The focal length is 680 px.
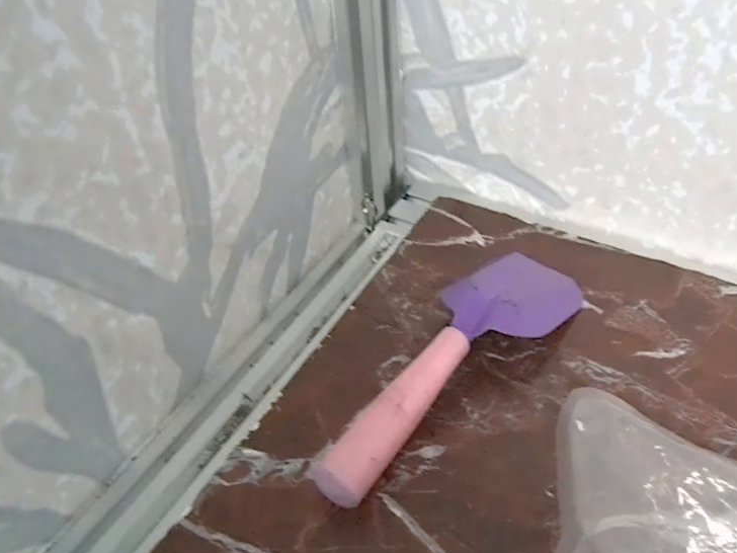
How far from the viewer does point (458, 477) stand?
1.048ft

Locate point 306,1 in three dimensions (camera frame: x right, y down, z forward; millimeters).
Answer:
(-31, -152, 445)

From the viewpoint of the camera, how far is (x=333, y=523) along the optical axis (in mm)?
309

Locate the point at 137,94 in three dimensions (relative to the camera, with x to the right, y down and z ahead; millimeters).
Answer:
(-102, -77, 361)

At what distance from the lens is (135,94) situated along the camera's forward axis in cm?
35.9

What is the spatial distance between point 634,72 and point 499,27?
91 mm

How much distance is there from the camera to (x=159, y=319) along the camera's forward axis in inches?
15.96

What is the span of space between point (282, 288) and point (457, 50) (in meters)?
0.192

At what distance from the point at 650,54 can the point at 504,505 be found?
271 mm

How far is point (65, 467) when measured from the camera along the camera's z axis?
37.2 centimetres

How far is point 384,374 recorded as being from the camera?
37.3 cm

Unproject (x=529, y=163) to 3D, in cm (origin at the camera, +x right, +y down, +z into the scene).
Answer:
(11.9, -7.5, 48.6)

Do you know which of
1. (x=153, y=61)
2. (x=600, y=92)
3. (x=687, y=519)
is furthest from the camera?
(x=600, y=92)

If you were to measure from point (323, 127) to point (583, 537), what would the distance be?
314mm

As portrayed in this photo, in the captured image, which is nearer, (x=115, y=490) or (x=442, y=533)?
(x=442, y=533)

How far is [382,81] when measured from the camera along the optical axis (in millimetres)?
488

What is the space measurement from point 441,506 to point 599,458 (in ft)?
0.271

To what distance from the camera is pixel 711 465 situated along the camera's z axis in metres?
0.307

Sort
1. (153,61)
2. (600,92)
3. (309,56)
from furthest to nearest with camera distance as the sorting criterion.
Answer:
(309,56) → (600,92) → (153,61)

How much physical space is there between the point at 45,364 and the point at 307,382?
117mm

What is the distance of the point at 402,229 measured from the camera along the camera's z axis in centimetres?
48.8

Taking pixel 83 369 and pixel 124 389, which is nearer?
pixel 83 369

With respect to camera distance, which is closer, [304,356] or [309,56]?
[304,356]
